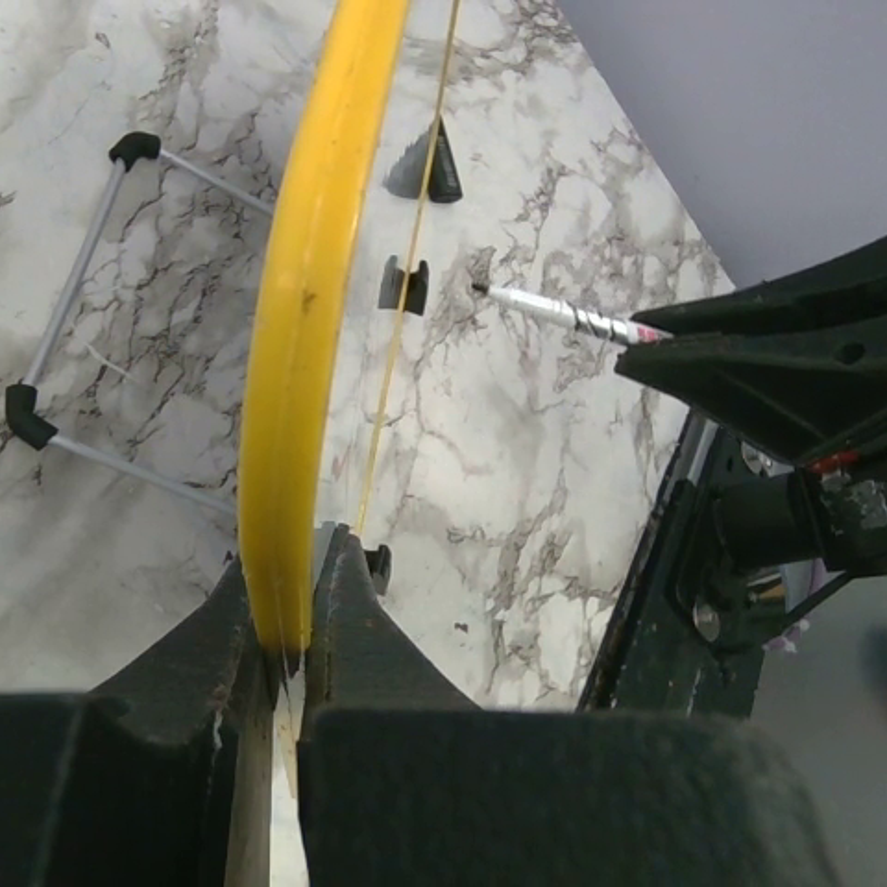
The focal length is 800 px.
What's the remaining forward stroke to the white marker @ (549, 309)?
about 16.4 centimetres
Test item: indicate whether the white marker @ (549, 309) is located left or right of the gripper.
right
